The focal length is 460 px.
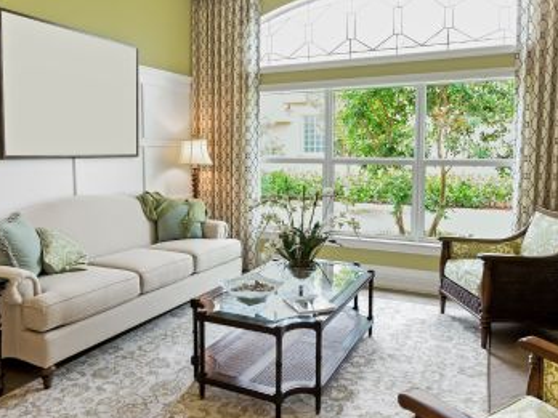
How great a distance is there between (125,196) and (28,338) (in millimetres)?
1844

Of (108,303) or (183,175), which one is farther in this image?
(183,175)

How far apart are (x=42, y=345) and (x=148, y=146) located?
8.05 feet

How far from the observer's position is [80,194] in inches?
156

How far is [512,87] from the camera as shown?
4.02 metres

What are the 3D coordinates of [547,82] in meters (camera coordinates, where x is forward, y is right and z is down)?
(3.62, 2.14, -1.01)

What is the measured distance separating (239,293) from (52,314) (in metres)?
1.05

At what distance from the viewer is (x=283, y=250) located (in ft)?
9.68

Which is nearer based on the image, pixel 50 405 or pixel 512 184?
pixel 50 405

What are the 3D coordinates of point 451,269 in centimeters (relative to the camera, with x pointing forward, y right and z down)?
(359, 134, 47)

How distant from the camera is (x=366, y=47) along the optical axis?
4.51 meters

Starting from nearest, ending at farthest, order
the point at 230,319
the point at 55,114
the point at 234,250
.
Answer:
the point at 230,319 → the point at 55,114 → the point at 234,250

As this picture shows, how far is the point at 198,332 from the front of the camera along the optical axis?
2565mm

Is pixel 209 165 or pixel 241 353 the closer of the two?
pixel 241 353

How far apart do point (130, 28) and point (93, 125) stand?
3.49 ft

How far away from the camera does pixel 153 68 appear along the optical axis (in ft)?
15.2

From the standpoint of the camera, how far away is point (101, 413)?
243cm

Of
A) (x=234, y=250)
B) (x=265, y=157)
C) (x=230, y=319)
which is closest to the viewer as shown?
(x=230, y=319)

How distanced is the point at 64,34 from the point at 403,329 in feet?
11.6

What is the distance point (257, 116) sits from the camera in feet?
16.1

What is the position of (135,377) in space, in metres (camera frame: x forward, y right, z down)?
(2.81, -0.85, 1.00)

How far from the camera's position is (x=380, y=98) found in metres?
4.58

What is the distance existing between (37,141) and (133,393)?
208cm
